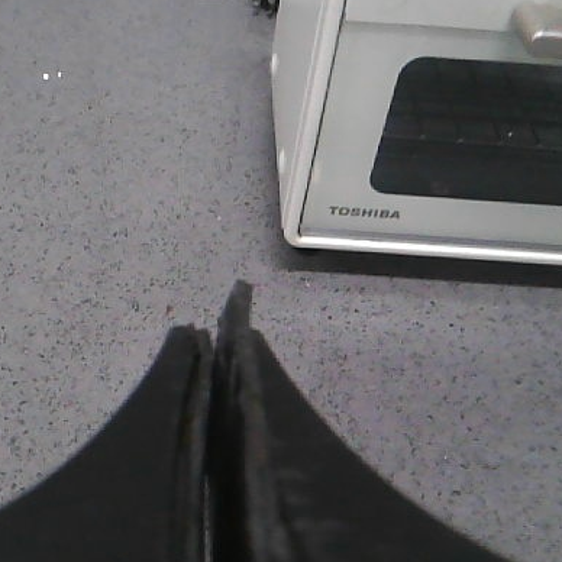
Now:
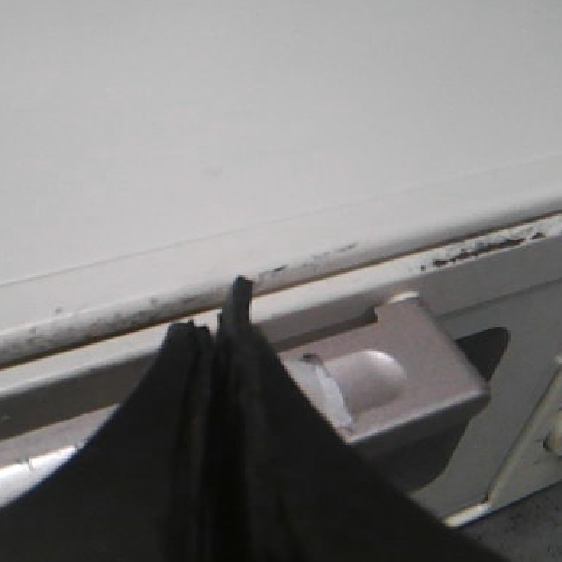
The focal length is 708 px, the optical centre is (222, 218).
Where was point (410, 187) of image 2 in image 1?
out of view
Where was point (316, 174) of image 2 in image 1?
out of view
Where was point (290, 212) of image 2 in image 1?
out of view
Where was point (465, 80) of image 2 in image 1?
out of view
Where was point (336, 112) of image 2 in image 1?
out of view
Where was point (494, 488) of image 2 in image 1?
out of view
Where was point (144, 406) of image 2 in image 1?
on the gripper
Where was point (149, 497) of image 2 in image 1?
on the gripper
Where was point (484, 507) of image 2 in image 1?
out of view
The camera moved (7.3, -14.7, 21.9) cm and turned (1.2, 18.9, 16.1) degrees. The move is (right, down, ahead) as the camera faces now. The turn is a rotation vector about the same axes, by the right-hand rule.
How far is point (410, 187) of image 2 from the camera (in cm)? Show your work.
Match in image 1: out of view, so can't triangulate
Depth by eye ≈ 16.4 cm
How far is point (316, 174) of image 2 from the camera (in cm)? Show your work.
Match in image 1: out of view, so can't triangulate
Depth by eye ≈ 16.6 cm
